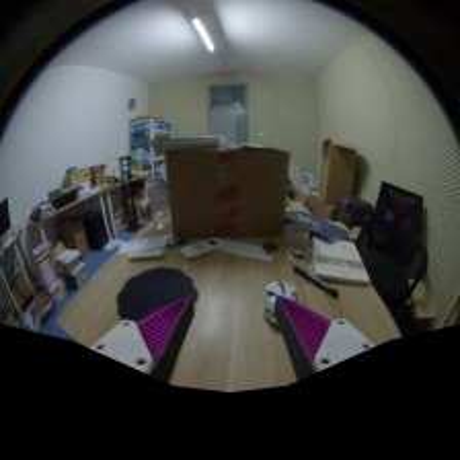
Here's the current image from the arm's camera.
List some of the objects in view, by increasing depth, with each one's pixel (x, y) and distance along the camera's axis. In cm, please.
1. white computer mouse: [274, 290], 35.0 cm
2. black round mat: [150, 290], 38.1 cm
3. white notebook: [337, 261], 45.8 cm
4. white remote control: [152, 253], 52.4 cm
5. white remote control: [192, 251], 52.8 cm
6. white paper sheet: [251, 251], 56.1 cm
7. cardboard box: [212, 192], 58.0 cm
8. white paper sheet: [159, 241], 62.8 cm
9. blue book: [325, 231], 63.6 cm
10. clear plastic bottle: [157, 189], 66.3 cm
11. cardboard box: [337, 171], 178.6 cm
12. cardboard box: [97, 173], 192.4 cm
13. cardboard box: [323, 210], 201.8 cm

